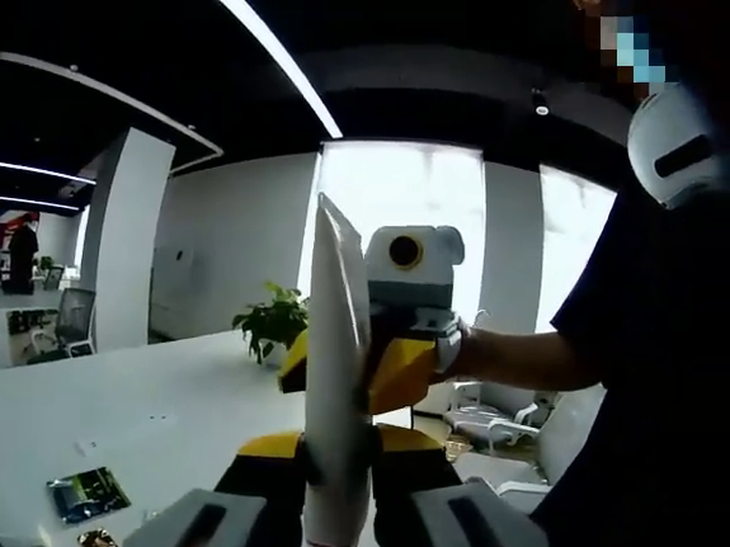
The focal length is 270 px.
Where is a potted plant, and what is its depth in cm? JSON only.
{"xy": [273, 324], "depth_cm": 105.2}
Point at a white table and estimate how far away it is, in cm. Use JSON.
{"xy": [108, 406], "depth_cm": 50.5}
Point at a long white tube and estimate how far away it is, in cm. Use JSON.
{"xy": [337, 381], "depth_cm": 9.4}
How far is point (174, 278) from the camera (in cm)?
312.2
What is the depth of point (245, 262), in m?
2.857
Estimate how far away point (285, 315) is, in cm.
106.6
